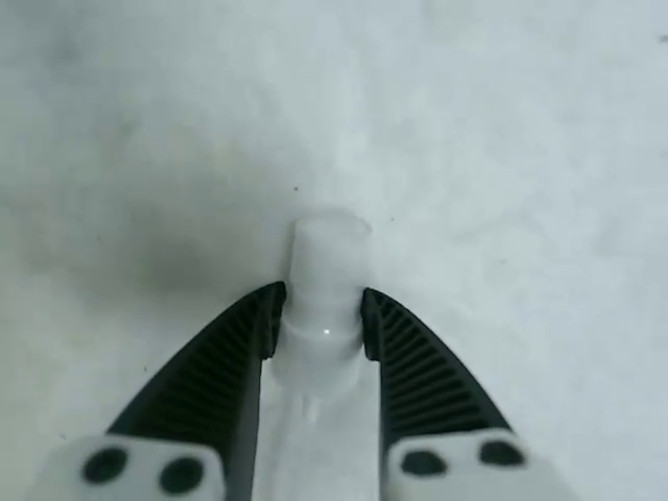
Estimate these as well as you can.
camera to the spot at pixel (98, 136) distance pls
13.4 centimeters
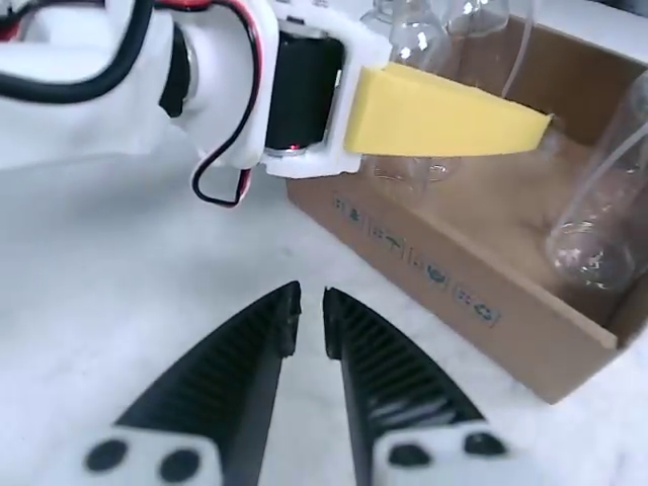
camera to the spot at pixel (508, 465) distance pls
7.3 centimeters
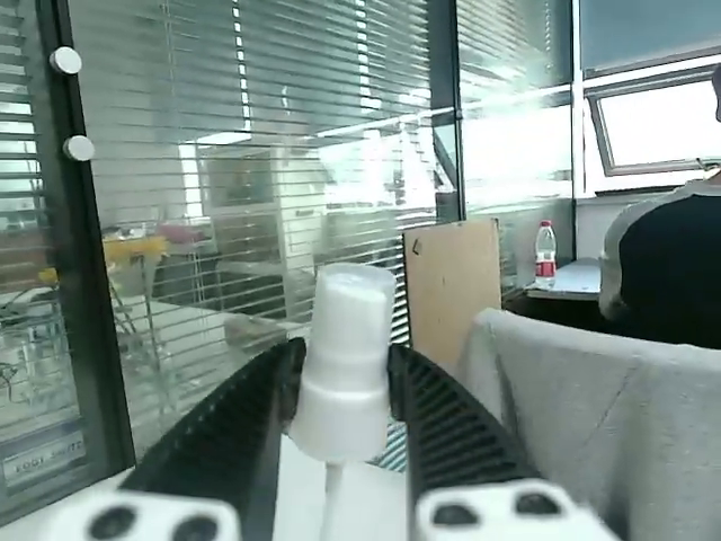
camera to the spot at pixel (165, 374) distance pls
71.4 centimeters
